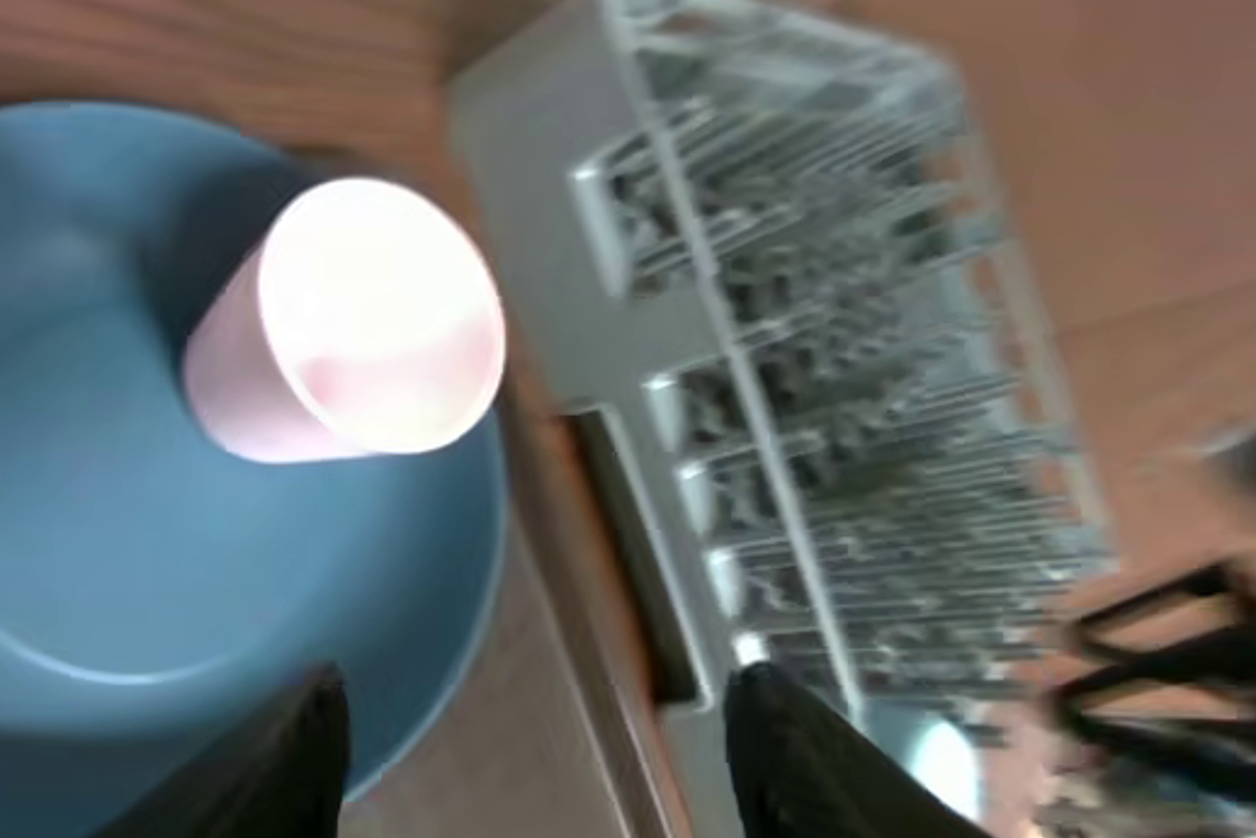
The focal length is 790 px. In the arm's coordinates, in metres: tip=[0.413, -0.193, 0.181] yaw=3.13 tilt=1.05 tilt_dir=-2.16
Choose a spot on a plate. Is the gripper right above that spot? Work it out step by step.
Plate: pixel (54, 581)
Where the gripper would land: (84, 704)
Error right in the picture: about -0.014 m
Error up in the picture: about 0.033 m
Picture right, in the arm's axes = (cos(yaw), sin(yaw)) = (cos(3.13), sin(3.13)) = (-1.000, 0.012)
Picture up, in the arm's axes = (-sin(yaw), cos(yaw)) = (-0.012, -1.000)
Move = error right * picture right + error up * picture up = -0.014 * (-1.000, 0.012) + 0.033 * (-0.012, -1.000) = (0.014, -0.033) m
Target = tip + move = (0.413, -0.193) + (0.014, -0.033) = (0.427, -0.226) m
Distance to move = sqrt(0.014^2 + (-0.033)^2) = 0.036 m
Lined up (within 0.02 m)? 0.036 >= 0.02, so no
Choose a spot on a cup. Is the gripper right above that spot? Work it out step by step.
Cup: pixel (346, 350)
Where the gripper would land: (84, 704)
Error right in the picture: about 0.045 m
Error up in the picture: about 0.110 m
Picture right, in the arm's axes = (cos(yaw), sin(yaw)) = (cos(3.13), sin(3.13)) = (-1.000, 0.012)
Picture up, in the arm's axes = (-sin(yaw), cos(yaw)) = (-0.012, -1.000)
Move = error right * picture right + error up * picture up = 0.045 * (-1.000, 0.012) + 0.110 * (-0.012, -1.000) = (-0.046, -0.109) m
Target = tip + move = (0.413, -0.193) + (-0.046, -0.109) = (0.367, -0.302) m
Distance to move = sqrt((-0.046)^2 + (-0.109)^2) = 0.118 m
Lined up (within 0.02 m)? 0.118 >= 0.02, so no
